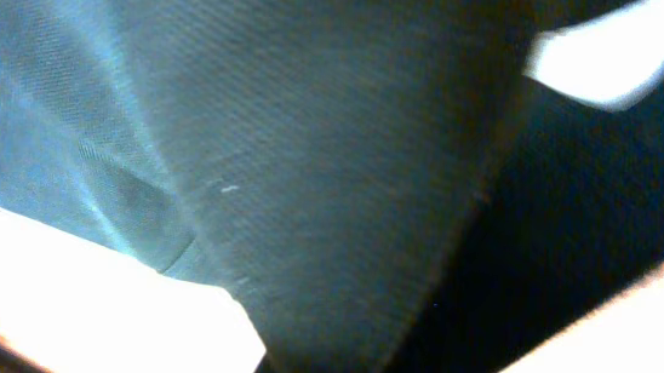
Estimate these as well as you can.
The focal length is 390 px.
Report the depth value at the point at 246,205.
90 mm
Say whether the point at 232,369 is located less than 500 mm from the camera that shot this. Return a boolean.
true
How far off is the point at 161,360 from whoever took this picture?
264 mm
